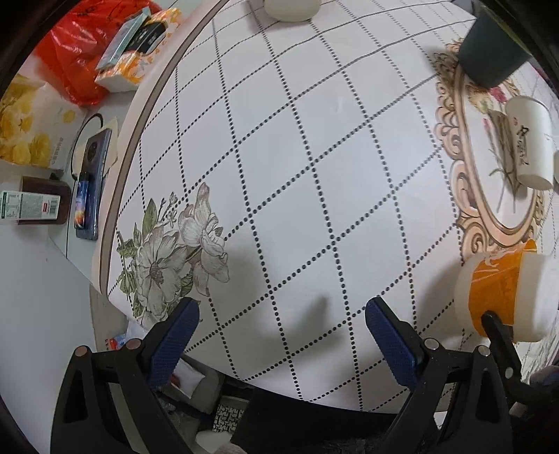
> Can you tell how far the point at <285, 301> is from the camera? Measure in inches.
7 in.
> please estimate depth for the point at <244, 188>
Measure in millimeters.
175 mm.
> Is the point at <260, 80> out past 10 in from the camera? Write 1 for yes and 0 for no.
0
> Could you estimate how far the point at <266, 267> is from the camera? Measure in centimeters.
17 cm.
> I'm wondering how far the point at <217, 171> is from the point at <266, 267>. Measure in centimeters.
9 cm.
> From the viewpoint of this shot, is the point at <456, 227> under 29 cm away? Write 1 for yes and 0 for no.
1
